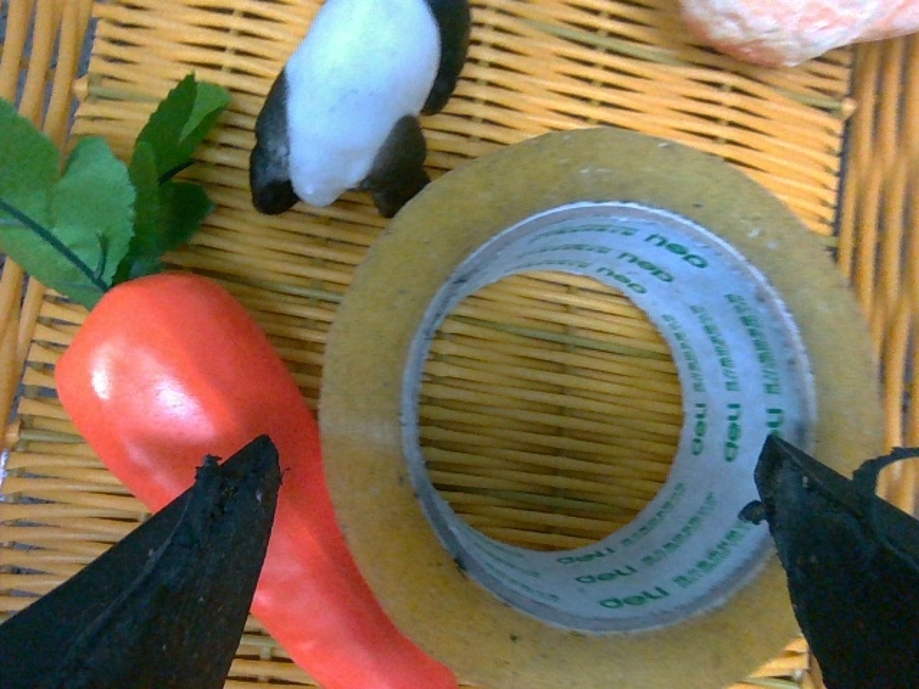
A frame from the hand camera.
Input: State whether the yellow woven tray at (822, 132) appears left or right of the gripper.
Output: right
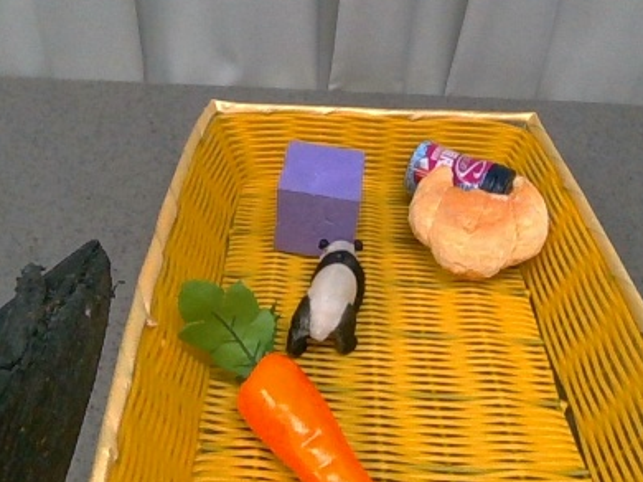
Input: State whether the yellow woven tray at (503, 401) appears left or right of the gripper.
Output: right
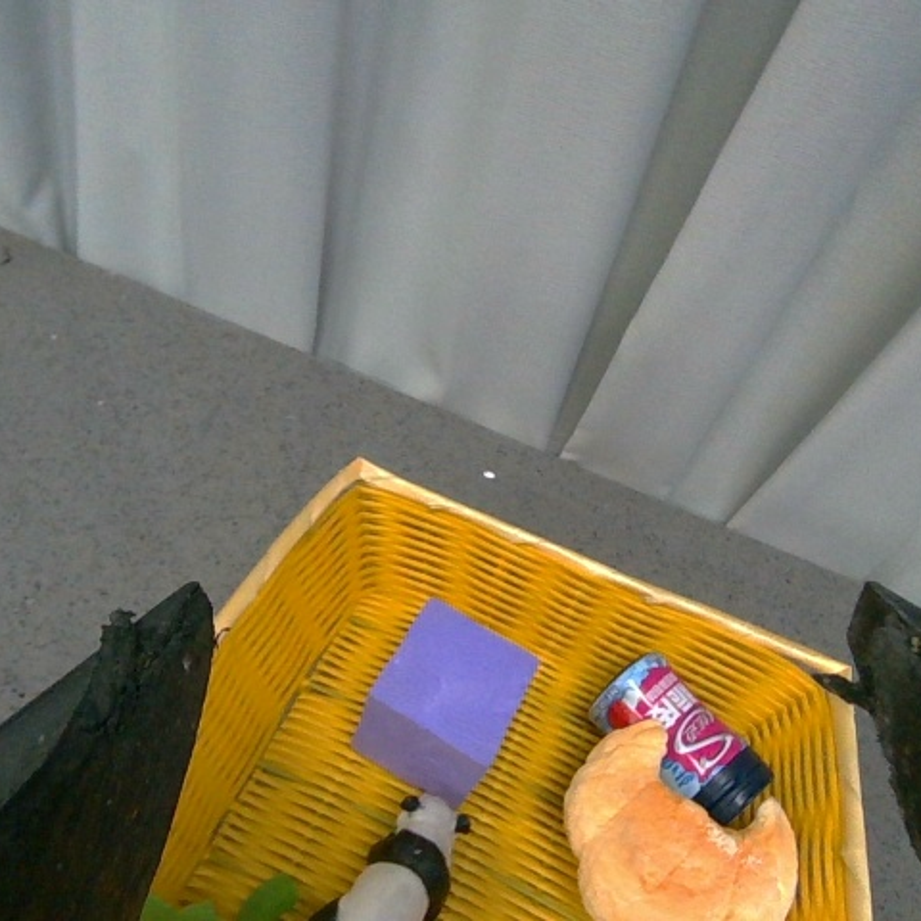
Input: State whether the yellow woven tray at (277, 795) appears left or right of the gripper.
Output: left
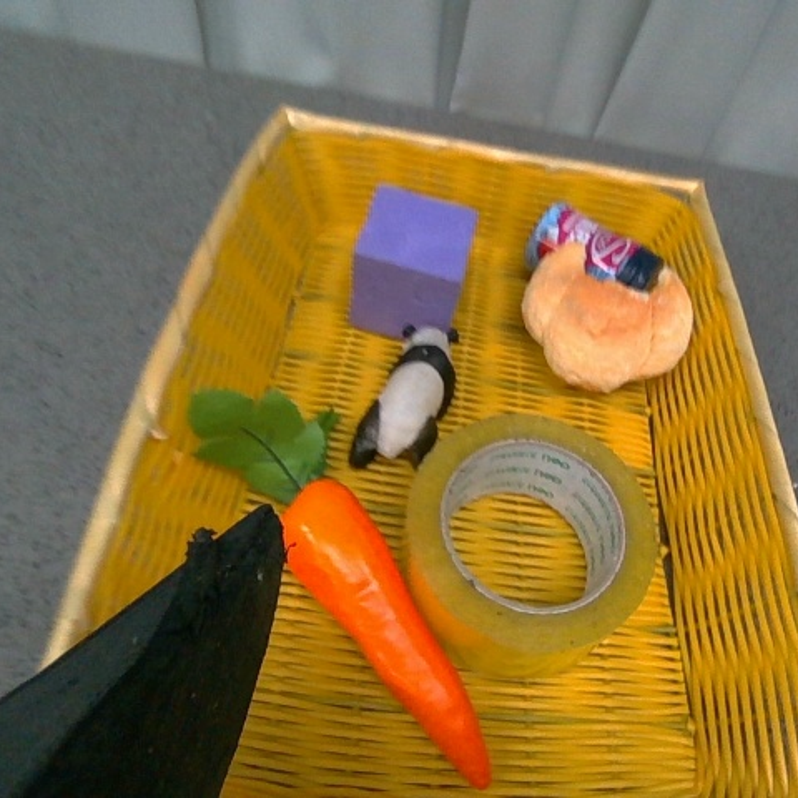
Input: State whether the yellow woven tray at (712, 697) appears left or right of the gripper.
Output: right
